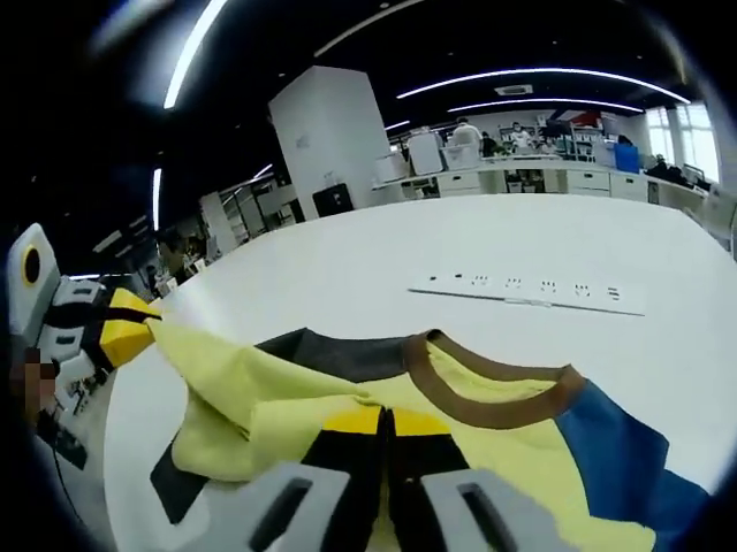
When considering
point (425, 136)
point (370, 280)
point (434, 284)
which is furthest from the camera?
point (425, 136)

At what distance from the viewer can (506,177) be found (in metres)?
3.647

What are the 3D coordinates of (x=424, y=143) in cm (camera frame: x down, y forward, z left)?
(-136.6, 185.5, -39.6)

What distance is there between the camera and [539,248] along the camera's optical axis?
31.0 cm

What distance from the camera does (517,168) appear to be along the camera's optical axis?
5.254 ft

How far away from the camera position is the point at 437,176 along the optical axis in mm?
1924

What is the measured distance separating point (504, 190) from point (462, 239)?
414.8cm

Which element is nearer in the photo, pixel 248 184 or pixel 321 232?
pixel 321 232

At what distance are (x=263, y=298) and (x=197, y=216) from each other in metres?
6.321

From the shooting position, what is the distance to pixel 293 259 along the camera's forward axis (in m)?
0.635

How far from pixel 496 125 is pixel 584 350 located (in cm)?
642.3

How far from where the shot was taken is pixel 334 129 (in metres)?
2.181

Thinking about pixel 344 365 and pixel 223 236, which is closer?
pixel 344 365

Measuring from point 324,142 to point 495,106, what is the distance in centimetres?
474.5

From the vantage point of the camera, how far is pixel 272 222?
18.061 ft

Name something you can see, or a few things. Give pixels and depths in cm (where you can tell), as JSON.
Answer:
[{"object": "white table", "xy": [380, 270], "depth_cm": 39.2}, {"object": "blue side panel", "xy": [616, 443]}, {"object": "white pillar", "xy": [328, 144], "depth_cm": 227.0}, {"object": "yellow garment", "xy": [507, 443], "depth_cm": 11.1}, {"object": "brown collar", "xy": [489, 391], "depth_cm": 14.9}]

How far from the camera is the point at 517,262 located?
0.295m

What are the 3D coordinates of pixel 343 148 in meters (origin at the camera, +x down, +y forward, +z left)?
(-1.609, 2.310, 0.405)
